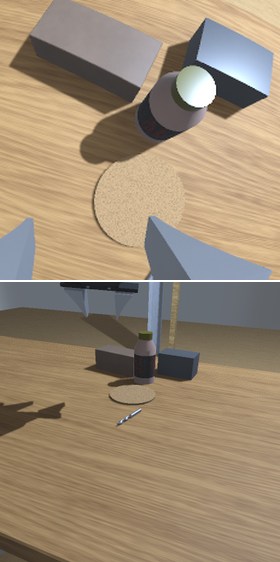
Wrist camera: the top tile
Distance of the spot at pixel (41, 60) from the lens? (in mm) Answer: ~280 mm
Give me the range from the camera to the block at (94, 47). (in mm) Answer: ~242 mm
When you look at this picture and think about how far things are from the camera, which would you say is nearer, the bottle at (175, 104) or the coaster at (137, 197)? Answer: The bottle
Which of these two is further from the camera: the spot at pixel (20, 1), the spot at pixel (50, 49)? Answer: The spot at pixel (20, 1)
